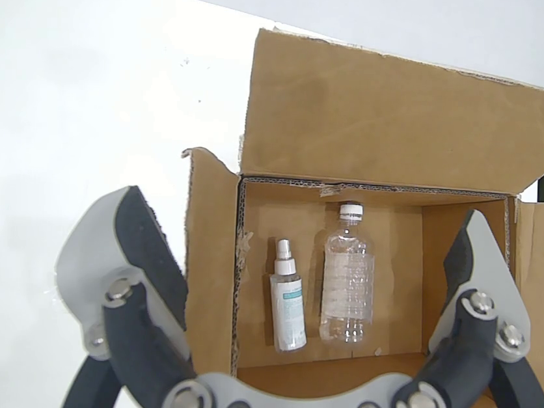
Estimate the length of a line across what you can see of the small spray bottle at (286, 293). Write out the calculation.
True size ≈ 13.6 cm
Edges: (282, 238), (291, 350)
Size in the image = sqrt((291 - 282)^2 + (350 - 238)^2) = 112 px
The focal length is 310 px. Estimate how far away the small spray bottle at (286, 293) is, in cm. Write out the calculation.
Distance from the camera = focal length * true size / size in the image = 310 * 13.6 / 112 = 37.6 cm
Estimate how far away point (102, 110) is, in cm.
37.2
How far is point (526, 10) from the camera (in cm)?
146.9
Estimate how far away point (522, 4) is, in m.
1.463
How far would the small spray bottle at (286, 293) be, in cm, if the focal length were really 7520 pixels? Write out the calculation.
Distance from the camera = focal length * true size / size in the image = 7520 * 13.6 / 112 = 913.1 cm
